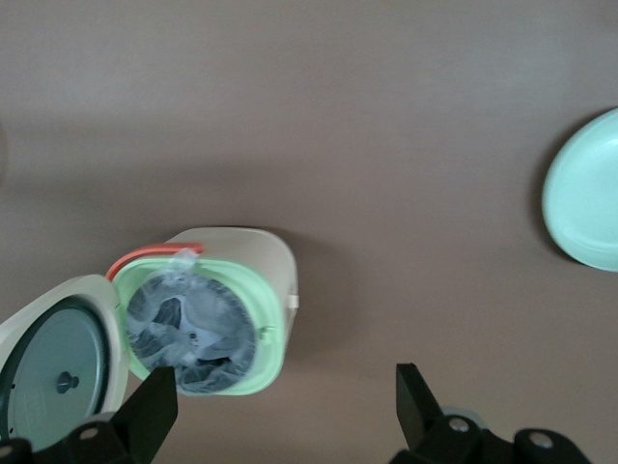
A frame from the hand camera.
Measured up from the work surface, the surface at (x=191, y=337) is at 183 mm.
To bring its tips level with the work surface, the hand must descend 360 mm.
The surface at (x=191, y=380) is 185 mm above the work surface.
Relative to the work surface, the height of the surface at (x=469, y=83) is 0 mm.
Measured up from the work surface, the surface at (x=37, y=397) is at 277 mm.
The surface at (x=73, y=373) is 242 mm above the work surface.
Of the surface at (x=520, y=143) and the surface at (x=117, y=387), the surface at (x=117, y=387) is higher.
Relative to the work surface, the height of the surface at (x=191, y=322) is 182 mm.
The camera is 491 mm above the work surface.
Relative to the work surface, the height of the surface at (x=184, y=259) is 164 mm.
